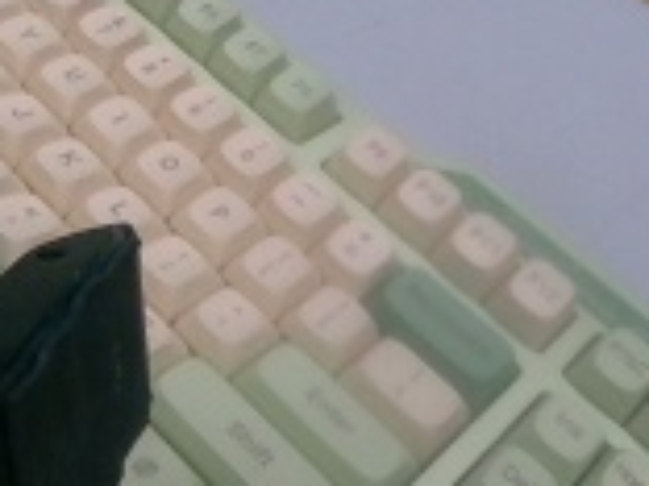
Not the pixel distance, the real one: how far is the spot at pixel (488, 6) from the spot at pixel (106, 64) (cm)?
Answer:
I'd say 20.1 centimetres.
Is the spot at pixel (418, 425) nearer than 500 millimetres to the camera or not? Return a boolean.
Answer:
True
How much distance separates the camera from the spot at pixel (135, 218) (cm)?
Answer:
I'd estimate 21.3 centimetres.
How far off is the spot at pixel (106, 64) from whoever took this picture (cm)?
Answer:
Somewhere near 24.8 centimetres.
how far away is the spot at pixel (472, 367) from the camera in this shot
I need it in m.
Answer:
Depth: 0.204 metres.
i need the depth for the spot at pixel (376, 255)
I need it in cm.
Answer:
I'd say 22.0 centimetres.
